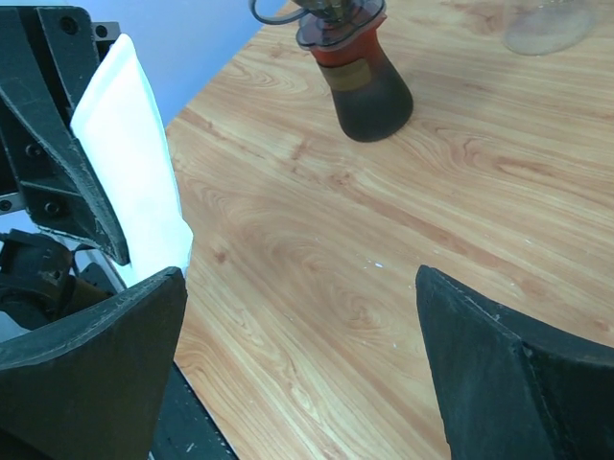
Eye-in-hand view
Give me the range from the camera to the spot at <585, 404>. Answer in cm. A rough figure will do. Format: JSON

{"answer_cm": 6}

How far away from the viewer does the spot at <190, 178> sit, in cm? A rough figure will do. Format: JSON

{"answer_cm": 61}

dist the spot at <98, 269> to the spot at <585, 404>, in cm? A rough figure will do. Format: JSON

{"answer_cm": 61}

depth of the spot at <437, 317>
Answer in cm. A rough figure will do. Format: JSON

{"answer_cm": 12}

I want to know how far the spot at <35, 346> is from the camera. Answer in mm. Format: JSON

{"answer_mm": 76}

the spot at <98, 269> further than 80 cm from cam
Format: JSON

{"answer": false}

